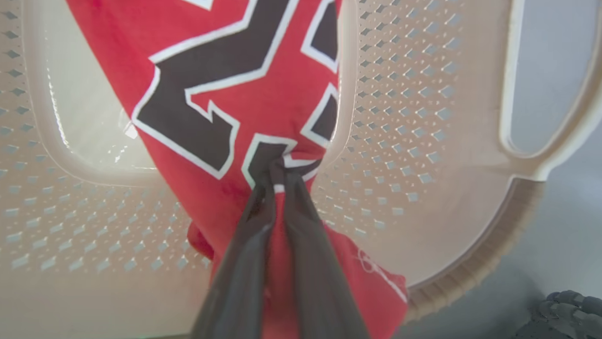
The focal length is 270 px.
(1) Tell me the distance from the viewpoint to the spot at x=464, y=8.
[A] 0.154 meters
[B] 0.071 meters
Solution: A
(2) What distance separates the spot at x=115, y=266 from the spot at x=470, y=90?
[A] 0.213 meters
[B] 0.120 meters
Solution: A
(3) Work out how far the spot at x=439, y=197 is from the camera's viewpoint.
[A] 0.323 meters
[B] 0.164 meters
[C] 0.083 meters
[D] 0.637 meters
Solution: B
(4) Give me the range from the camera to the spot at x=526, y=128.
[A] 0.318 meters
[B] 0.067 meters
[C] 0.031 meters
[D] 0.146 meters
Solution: A
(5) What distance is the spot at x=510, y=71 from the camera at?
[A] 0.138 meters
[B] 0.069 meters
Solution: A
